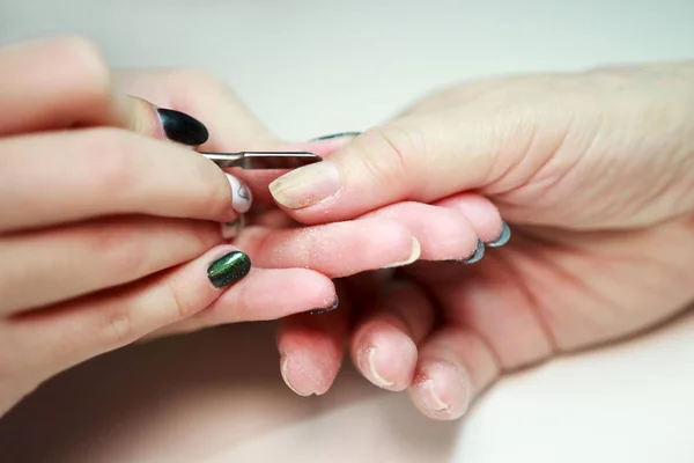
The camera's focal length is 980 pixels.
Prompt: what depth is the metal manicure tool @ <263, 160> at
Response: Roughly 217 mm from the viewpoint.

